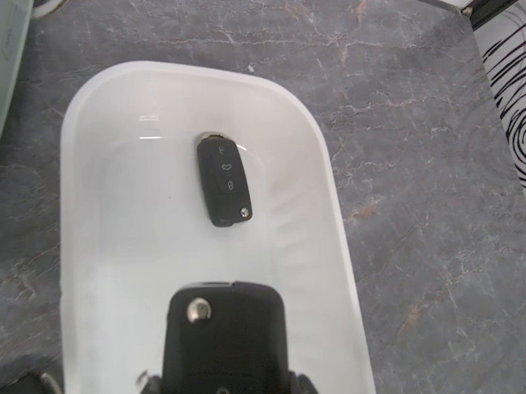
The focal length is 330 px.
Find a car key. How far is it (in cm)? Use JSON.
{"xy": [224, 378], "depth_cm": 8.1}
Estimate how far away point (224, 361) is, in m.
0.082
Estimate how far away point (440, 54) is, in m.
0.436
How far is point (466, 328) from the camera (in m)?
0.331
